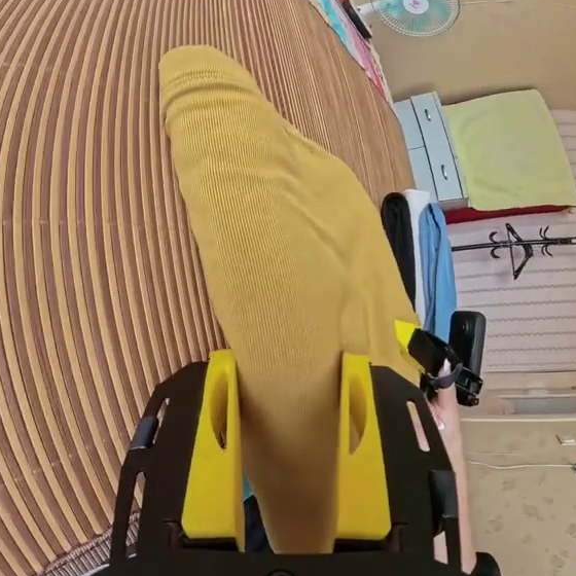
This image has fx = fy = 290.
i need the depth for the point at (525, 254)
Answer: Close to 81.8 inches.
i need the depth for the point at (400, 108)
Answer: Close to 83.9 inches.
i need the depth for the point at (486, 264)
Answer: Close to 93.4 inches.
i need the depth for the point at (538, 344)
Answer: Close to 84.4 inches.
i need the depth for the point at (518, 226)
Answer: Close to 82.6 inches.
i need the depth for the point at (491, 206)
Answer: Close to 78.6 inches.
